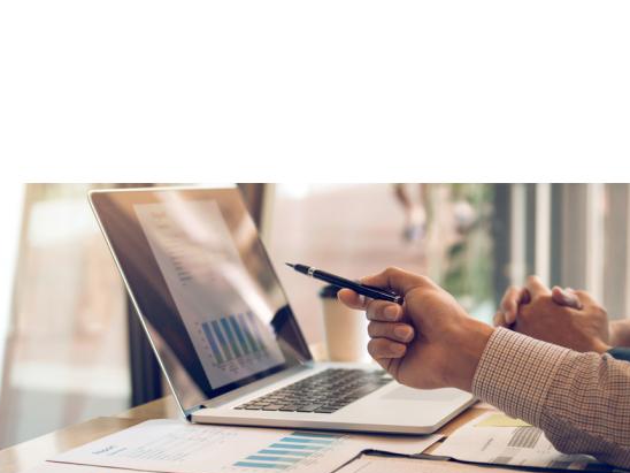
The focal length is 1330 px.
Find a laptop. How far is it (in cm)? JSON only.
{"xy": [241, 321], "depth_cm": 119.5}
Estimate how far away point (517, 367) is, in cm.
92.6
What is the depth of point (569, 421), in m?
0.904
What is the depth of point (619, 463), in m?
0.897
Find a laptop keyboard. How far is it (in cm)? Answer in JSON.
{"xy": [321, 391], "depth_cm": 112.5}
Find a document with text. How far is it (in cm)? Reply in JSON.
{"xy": [233, 451], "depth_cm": 95.7}
